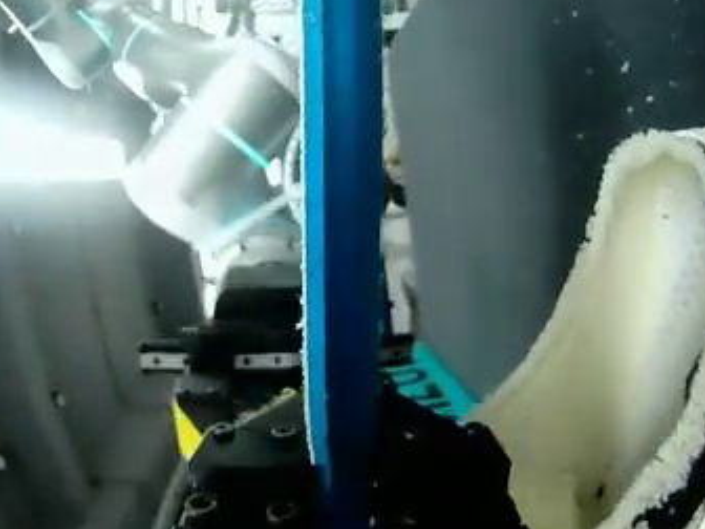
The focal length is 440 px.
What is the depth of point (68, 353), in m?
3.019
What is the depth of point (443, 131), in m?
0.430
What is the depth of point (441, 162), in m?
0.456
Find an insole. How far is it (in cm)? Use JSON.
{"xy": [336, 196], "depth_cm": 6.8}
